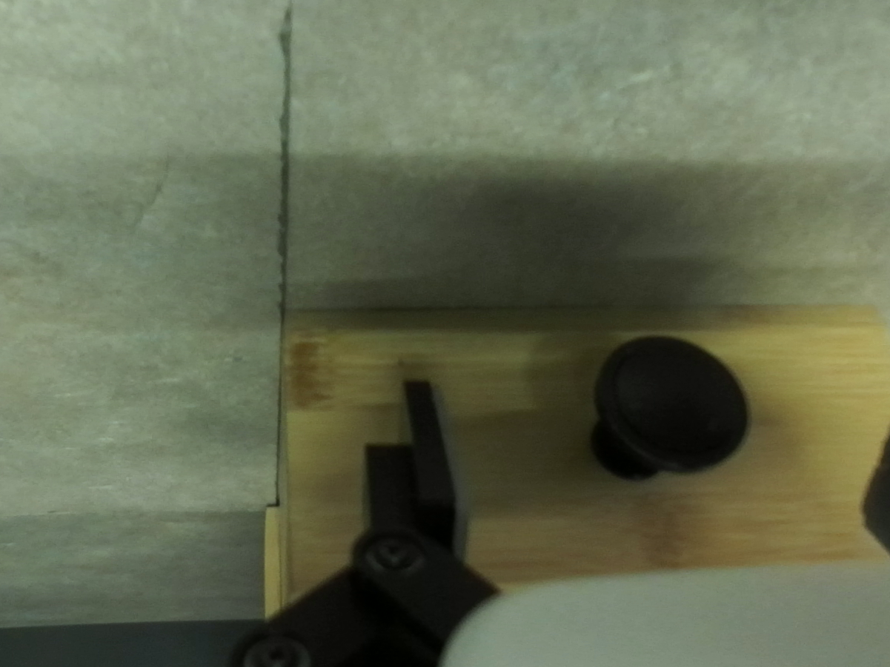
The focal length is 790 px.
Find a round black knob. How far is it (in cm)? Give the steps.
Position in the image: (673, 406)
Edges: (595, 407), (748, 407)
Apparent size = 748 − 595 = 153 px
Real size ≈ 3.1 cm
Distance = focal length × real size ÷ apparent size = 790 × 3.1 ÷ 153 = 16.0 cm
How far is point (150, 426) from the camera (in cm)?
25.5
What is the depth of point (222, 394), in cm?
23.5
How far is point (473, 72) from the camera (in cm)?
12.7
